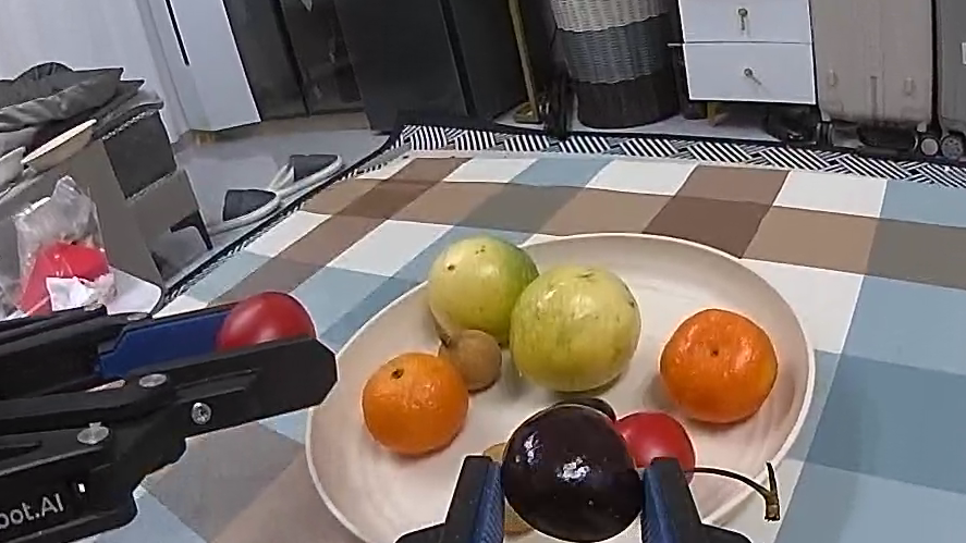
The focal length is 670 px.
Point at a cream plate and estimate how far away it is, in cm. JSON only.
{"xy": [377, 493], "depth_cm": 26.3}
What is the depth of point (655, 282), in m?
0.35
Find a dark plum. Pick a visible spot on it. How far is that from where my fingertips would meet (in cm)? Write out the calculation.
Where the fingertips would meet: at (574, 497), depth ≈ 12.9 cm
Dark plum: at (571, 478), depth ≈ 12.2 cm
Ahead = object depth - fingertip depth = 12.2 - 12.9 = -0.7 cm
Right of the fingertips ≈ -0.1 cm
Down from the fingertips ≈ -0.6 cm
Straight-line distance = √(ahead² + right² + down²) = √((-0.7)² + (-0.1)² + (-0.6)²) = 0.9 cm
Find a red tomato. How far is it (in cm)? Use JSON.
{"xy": [656, 434], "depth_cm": 22.5}
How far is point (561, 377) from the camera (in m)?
0.28
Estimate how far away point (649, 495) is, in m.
0.11
